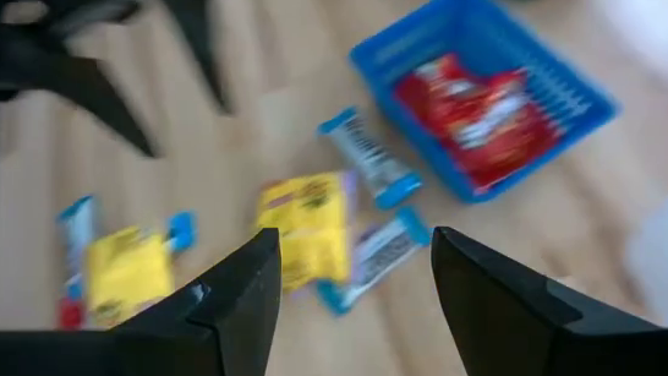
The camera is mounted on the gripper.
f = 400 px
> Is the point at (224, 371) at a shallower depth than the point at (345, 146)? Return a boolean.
True
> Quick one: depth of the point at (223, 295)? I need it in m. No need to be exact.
0.07 m.
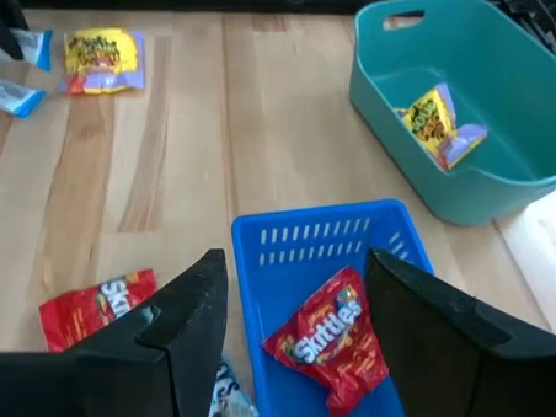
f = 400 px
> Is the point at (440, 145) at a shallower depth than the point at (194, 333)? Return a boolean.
False
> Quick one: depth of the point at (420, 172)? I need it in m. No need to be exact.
0.32 m.
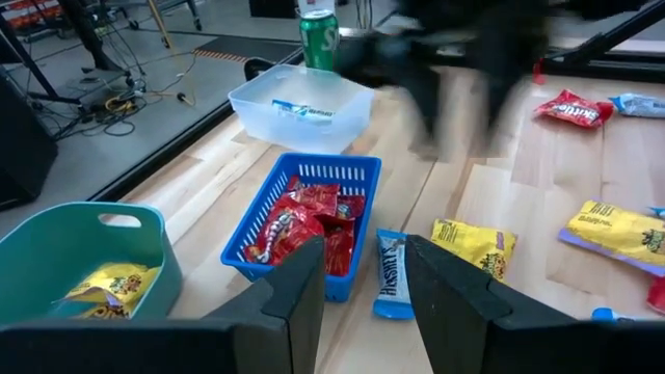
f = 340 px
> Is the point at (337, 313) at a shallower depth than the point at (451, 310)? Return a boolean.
False
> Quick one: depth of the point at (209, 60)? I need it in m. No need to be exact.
3.38 m.
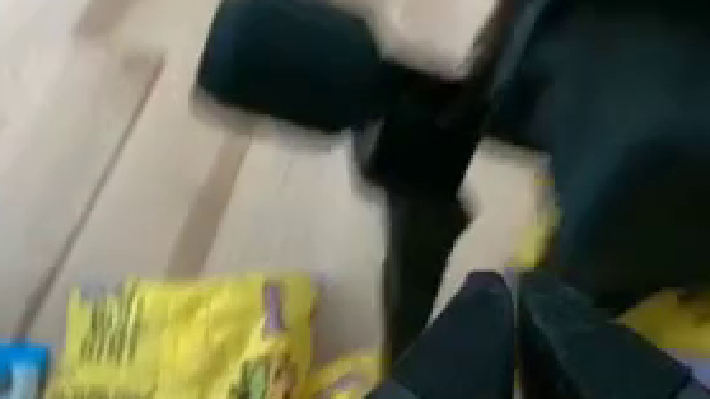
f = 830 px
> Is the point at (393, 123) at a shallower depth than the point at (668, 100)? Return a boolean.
False
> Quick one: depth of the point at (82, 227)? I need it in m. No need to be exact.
0.29 m.
